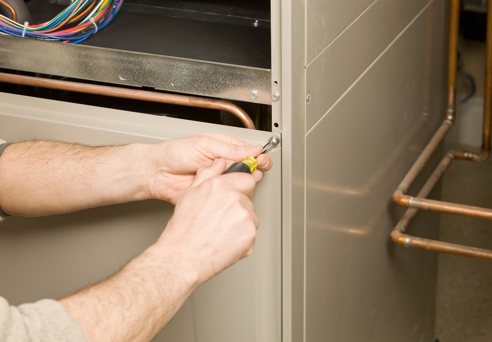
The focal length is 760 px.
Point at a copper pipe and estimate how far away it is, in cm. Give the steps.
Pixel: (421, 160)
Edges: (394, 200), (450, 120)
Size in the image = sqrt((450 - 394)^2 + (200 - 120)^2) = 98 px
Real size ≈ 20.1 cm
Depth = focal length * real size / size in the image = 760 * 20.1 / 98 = 155.9 cm
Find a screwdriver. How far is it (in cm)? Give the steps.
Pixel: (251, 161)
Edges: (223, 174), (279, 139)
Size in the image = sqrt((279 - 223)^2 + (174 - 139)^2) = 66 px
Real size ≈ 8.3 cm
Depth = focal length * real size / size in the image = 760 * 8.3 / 66 = 95.6 cm
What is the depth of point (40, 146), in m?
1.130
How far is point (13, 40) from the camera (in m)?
1.152
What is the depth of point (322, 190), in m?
1.106
